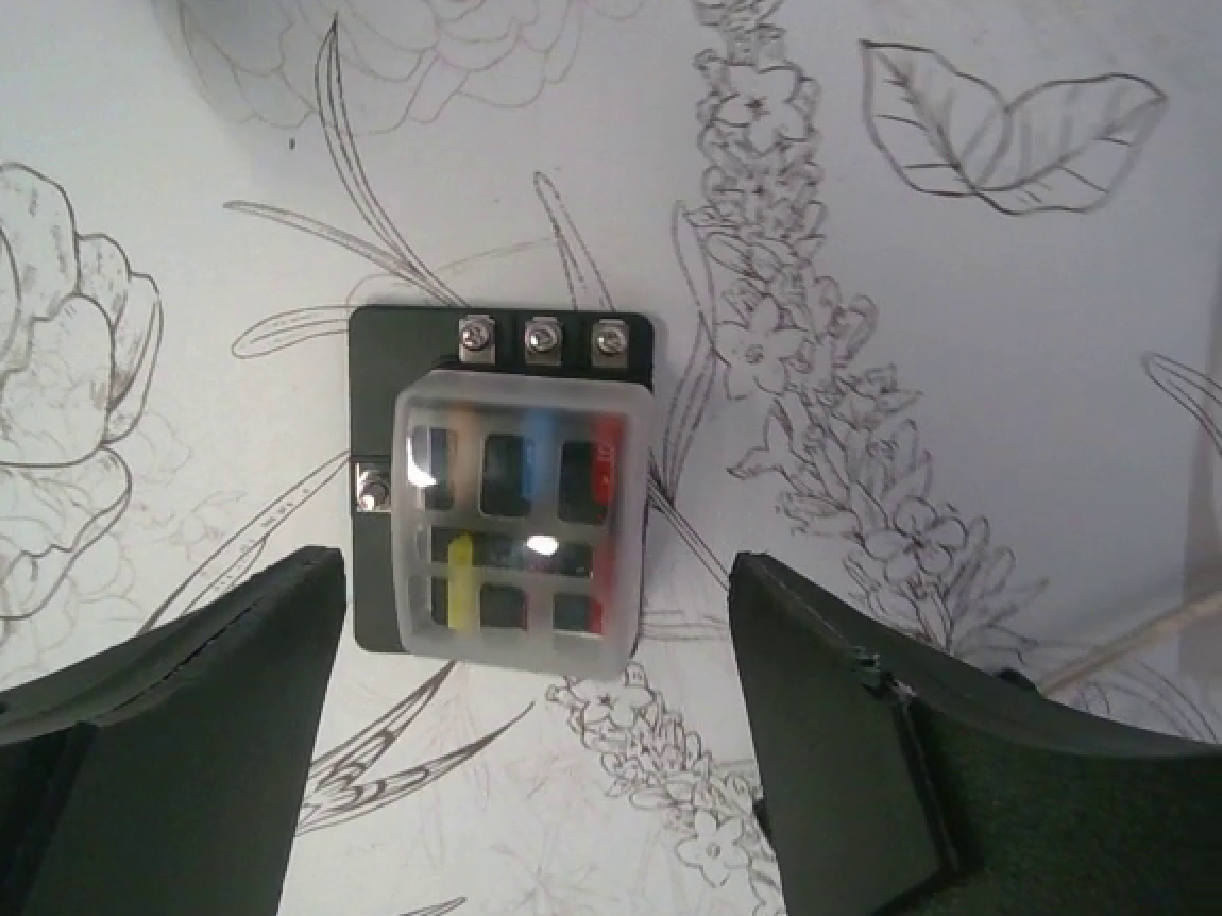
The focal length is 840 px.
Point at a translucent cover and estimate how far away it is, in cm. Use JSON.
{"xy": [515, 468], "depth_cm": 17.2}
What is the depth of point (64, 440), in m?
0.207
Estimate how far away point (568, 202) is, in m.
0.189
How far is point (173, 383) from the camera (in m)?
0.202
